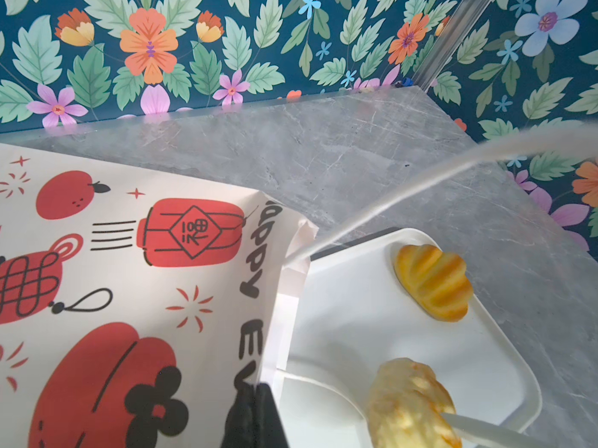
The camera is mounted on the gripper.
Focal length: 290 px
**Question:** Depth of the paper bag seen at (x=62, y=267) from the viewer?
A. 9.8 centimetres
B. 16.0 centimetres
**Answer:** B.

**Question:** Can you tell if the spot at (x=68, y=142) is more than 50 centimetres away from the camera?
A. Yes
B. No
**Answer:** B.

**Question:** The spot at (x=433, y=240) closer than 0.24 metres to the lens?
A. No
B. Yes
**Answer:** A.

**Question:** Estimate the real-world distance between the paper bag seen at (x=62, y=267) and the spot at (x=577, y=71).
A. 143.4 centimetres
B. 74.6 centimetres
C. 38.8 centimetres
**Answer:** B.

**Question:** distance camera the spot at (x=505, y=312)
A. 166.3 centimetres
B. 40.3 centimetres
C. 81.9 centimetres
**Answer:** B.

